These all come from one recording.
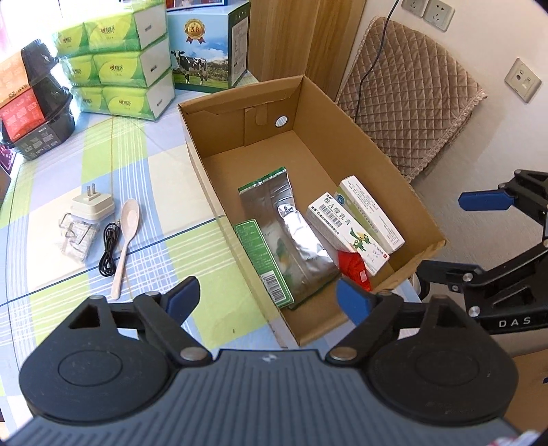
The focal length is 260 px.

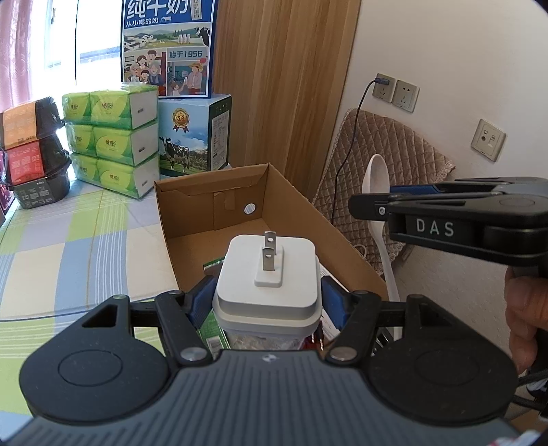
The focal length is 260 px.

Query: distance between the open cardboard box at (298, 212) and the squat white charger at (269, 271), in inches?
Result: 11.2
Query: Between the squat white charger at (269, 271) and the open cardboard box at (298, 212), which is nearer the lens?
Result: squat white charger
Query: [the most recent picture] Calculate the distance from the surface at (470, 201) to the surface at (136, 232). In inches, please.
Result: 20.4
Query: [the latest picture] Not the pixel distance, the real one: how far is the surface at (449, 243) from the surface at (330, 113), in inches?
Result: 36.3
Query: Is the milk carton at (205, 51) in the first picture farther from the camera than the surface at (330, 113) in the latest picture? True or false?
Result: False.
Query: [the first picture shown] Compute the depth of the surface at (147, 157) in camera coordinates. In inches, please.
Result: 17.0
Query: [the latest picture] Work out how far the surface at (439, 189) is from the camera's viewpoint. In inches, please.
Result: 6.2
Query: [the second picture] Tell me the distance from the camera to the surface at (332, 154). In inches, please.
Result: 35.2
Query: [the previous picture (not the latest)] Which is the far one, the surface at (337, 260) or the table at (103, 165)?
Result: table at (103, 165)
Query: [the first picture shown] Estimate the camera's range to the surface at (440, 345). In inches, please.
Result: 2.1
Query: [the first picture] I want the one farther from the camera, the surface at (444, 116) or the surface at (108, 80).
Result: surface at (444, 116)
